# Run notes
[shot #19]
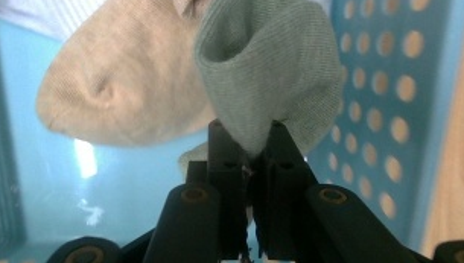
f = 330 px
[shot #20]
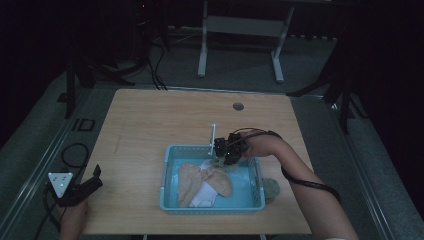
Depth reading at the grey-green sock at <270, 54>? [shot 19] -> The grey-green sock at <270, 54> has a depth from the camera of 86 millimeters.
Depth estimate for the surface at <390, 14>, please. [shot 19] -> The surface at <390, 14> is at a depth of 131 millimeters.
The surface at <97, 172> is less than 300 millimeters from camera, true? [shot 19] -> Yep
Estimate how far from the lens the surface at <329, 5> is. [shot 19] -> Along the camera's viewing axis, the surface at <329, 5> is 169 millimeters out.
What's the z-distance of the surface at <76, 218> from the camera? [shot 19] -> The camera is separated from the surface at <76, 218> by 192 millimeters.
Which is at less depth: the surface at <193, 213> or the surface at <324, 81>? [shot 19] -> The surface at <193, 213> and the surface at <324, 81> differ in depth, and the closer of them is the surface at <193, 213>.
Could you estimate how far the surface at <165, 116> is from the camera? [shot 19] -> By my estimate, the surface at <165, 116> is 151 millimeters from the camera.
